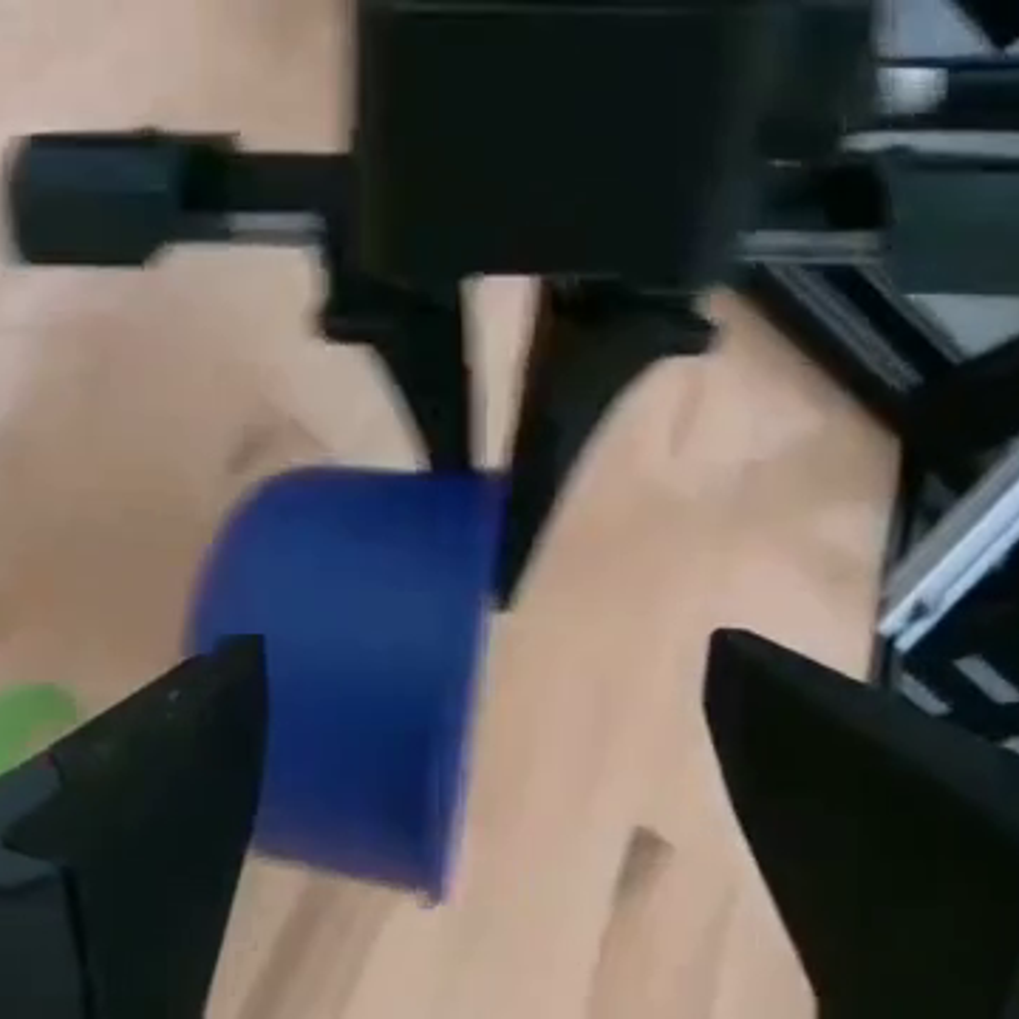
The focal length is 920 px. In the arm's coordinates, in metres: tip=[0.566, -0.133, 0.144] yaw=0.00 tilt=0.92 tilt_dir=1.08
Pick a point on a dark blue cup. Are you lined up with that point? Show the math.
Dark blue cup: pixel (338, 666)
Spot straight below the gripper: (364, 723)
Gap right in the picture: about -0.003 m
Gap up in the picture: about 0.009 m
Picture right, in the arm's axes = (cos(yaw), sin(yaw)) = (cos(0.00), sin(0.00)) = (1.000, 0.000)
Picture up, in the arm's axes = (-sin(yaw), cos(yaw)) = (0.000, 1.000)
Move = gap right * picture right + gap up * picture up = -0.003 * (1.000, 0.000) + 0.009 * (0.000, 1.000) = (-0.003, 0.009) m
Target = tip + move = (0.566, -0.133) + (-0.003, 0.009) = (0.563, -0.124) m
Distance to move = sqrt((-0.003)^2 + 0.009^2) = 0.009 m
Lined up (within 0.02 m)? 0.009 < 0.02, so yes
